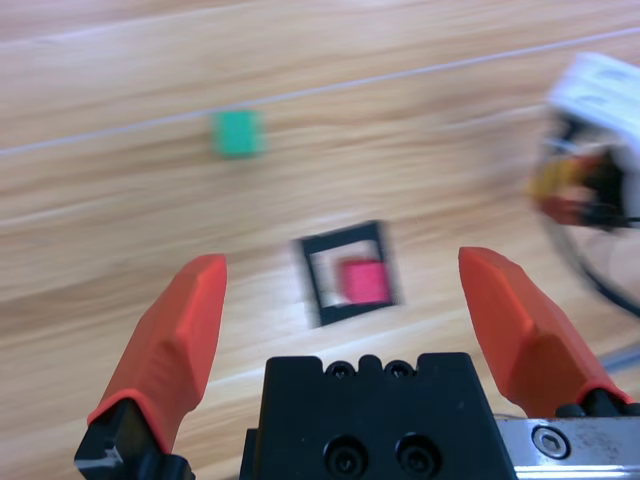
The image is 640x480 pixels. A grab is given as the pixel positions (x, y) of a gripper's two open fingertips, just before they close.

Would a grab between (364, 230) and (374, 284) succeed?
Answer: No

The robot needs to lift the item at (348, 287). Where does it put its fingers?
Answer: [[355, 252], [371, 309]]

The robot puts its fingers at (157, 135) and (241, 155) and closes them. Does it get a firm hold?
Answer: No

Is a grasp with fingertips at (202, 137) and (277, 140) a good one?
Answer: Yes

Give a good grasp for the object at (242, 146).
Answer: [[211, 139], [269, 138]]

